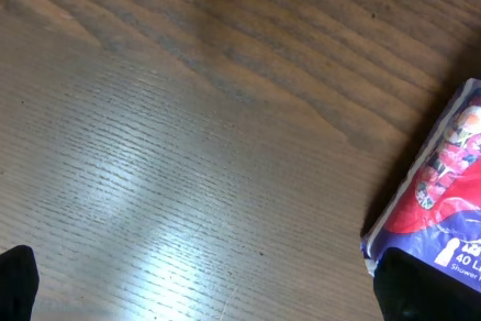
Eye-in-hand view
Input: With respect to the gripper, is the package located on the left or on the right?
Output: right
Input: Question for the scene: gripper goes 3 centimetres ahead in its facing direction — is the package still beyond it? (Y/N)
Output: Y.
